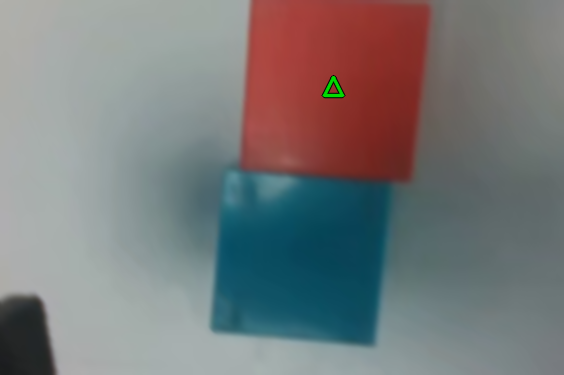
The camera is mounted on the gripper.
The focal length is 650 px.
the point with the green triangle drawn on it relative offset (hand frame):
right 0 inches, then up 1 inch, then forward 2 inches
